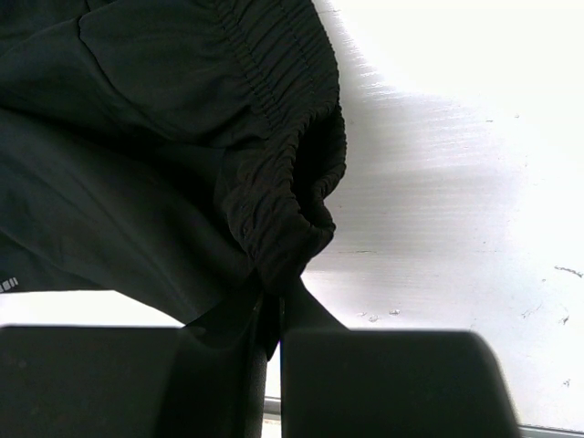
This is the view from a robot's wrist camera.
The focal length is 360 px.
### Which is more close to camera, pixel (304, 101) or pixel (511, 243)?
pixel (304, 101)

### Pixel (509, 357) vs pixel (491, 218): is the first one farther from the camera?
yes

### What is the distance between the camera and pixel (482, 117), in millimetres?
169mm

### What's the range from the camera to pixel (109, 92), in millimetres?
193mm

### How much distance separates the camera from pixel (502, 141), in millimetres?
172mm

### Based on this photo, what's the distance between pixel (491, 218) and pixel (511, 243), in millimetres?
20mm

